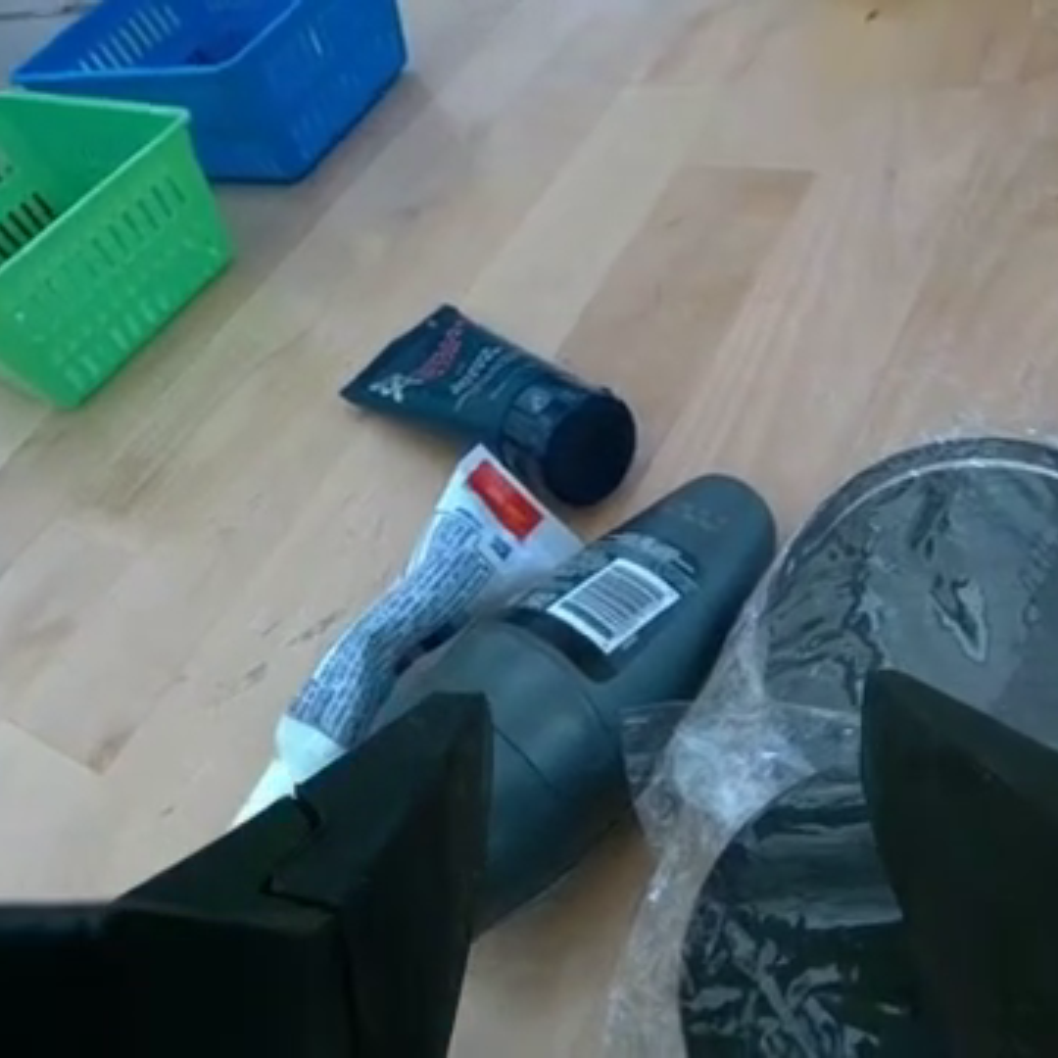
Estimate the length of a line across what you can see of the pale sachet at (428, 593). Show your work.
Physical span ~ 8.0 cm
Opposite edges: (275, 747), (530, 492)
Span in the image = sqrt((530 - 275)**2 + (747 - 492)**2) = 361 px
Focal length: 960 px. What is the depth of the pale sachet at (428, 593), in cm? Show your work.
Depth = focal length * physical span / span in the image = 960 * 8.0 / 361 = 21.3 cm
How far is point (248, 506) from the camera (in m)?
0.283
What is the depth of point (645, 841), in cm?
18.5
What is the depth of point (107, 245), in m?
0.326
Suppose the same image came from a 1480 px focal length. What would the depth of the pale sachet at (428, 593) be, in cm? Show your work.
Depth = focal length * physical span / span in the image = 1480 * 8.0 / 361 = 32.8 cm
